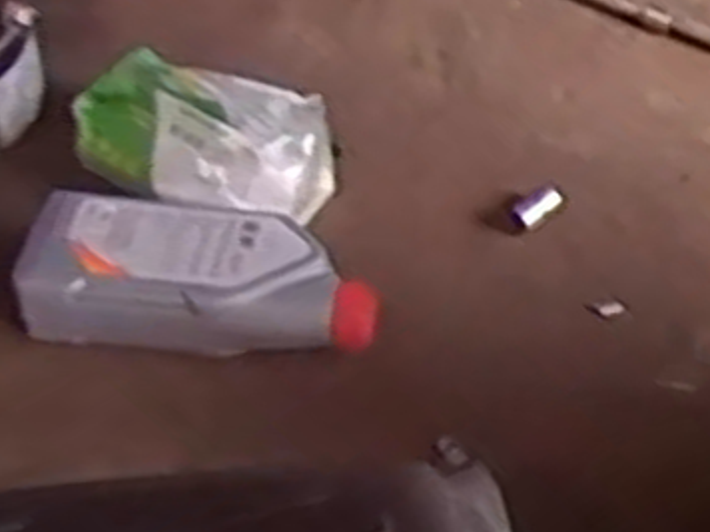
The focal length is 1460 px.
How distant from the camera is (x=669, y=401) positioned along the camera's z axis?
3.302 ft

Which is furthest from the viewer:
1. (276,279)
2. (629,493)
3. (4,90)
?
(4,90)

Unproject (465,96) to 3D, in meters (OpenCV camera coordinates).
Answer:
(0.093, -0.143, 1.233)

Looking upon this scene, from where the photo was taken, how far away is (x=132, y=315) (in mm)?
1038

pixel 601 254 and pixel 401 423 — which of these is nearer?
pixel 401 423

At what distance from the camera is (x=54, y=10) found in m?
1.269

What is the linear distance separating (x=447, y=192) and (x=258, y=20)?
258mm

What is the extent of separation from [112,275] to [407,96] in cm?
32.0

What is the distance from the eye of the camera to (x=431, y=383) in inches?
40.44

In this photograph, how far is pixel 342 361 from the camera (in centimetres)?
103.5

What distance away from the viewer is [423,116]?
1.216m

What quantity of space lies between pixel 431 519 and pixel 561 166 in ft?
2.667

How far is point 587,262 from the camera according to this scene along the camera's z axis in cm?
110.2

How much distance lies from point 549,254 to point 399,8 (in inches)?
12.34

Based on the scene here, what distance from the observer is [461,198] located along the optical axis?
3.781ft

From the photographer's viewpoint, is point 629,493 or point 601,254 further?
point 601,254

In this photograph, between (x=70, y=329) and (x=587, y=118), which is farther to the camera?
(x=587, y=118)

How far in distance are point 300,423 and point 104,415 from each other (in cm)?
12.9

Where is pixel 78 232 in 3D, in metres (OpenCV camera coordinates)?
(-0.185, -0.024, 1.055)

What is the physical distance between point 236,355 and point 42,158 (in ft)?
0.958

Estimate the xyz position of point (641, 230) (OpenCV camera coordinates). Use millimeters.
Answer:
(221, -28, 1118)

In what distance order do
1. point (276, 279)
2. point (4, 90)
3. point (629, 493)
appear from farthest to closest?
1. point (4, 90)
2. point (276, 279)
3. point (629, 493)

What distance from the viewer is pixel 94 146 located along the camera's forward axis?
45.06 inches
